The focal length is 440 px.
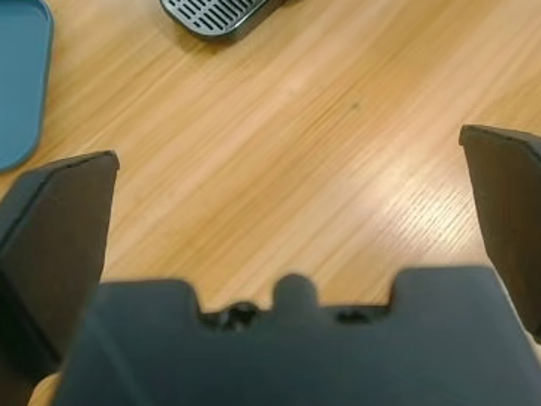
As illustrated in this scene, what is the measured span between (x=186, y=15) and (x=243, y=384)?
0.38 metres

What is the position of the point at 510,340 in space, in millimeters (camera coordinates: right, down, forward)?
(28, 16, 51)

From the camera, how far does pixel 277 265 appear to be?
35.0 cm

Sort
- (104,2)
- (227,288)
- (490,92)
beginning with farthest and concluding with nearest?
(104,2)
(490,92)
(227,288)

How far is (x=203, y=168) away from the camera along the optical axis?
0.37m

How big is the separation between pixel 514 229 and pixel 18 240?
99 millimetres

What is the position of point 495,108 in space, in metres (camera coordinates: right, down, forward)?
(0.194, -0.082, 0.374)

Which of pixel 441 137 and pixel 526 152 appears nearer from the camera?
pixel 526 152

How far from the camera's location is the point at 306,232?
1.164 ft

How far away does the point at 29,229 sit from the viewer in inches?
3.34

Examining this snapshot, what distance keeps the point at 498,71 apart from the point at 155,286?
409mm

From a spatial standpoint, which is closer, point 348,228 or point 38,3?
point 348,228

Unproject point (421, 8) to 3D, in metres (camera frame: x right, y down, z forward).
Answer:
(0.140, -0.180, 0.400)

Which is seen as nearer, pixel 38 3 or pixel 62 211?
pixel 62 211

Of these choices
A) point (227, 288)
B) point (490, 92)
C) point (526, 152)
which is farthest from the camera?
point (490, 92)

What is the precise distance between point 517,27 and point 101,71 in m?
0.38

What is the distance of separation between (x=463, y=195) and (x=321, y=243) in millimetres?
124

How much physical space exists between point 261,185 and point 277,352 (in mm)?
315

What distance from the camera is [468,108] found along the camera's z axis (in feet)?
1.23

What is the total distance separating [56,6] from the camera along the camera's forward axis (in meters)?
0.41

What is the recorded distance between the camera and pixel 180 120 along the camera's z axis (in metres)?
0.38

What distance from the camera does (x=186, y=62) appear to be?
392 millimetres

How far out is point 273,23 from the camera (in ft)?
1.31
